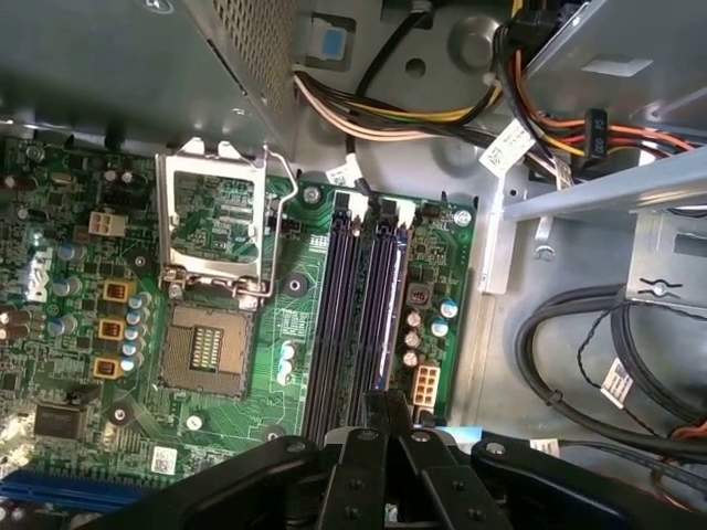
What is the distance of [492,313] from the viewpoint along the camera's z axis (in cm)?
22.4

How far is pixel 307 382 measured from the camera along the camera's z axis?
20.7cm

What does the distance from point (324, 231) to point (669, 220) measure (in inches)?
5.60

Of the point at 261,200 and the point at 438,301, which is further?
the point at 438,301

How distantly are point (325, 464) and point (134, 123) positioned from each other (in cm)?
15.5

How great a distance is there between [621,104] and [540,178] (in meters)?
0.045

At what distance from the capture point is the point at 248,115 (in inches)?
5.60

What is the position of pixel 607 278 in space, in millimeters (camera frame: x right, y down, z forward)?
(129, 5, 222)

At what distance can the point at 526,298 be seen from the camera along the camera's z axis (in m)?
0.224

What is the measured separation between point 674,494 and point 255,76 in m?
0.261

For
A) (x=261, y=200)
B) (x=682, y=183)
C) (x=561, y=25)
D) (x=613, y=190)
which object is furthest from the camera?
(x=261, y=200)

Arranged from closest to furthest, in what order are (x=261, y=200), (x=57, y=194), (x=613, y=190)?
(x=613, y=190) → (x=261, y=200) → (x=57, y=194)

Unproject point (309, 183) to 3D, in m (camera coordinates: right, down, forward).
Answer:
(-0.021, -0.041, 0.207)

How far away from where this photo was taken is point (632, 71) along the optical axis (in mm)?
150

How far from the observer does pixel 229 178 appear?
207 mm

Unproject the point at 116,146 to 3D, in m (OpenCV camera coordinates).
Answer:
(-0.117, -0.061, 0.214)

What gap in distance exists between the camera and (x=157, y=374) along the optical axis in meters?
0.210

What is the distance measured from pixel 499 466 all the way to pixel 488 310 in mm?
133

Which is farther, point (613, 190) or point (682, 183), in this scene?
point (613, 190)

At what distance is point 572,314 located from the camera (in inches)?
8.86

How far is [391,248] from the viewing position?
203 millimetres

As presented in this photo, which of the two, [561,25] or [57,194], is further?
[57,194]

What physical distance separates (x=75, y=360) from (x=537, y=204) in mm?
222
